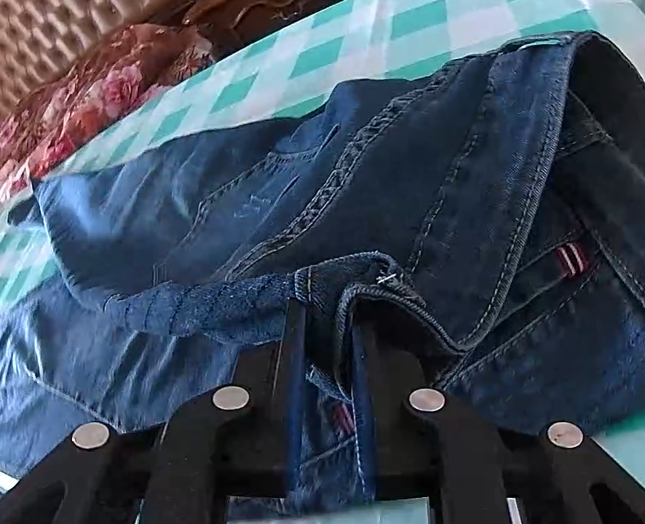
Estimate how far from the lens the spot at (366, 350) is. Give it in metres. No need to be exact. approximately 0.10 metres
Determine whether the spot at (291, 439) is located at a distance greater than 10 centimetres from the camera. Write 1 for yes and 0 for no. 0
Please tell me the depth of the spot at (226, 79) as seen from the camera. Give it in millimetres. approximately 525 millimetres
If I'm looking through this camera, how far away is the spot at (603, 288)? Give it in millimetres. approximately 142 millimetres
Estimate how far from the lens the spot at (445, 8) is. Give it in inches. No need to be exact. approximately 14 inches
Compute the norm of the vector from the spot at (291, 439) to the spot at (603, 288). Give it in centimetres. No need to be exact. approximately 13 centimetres
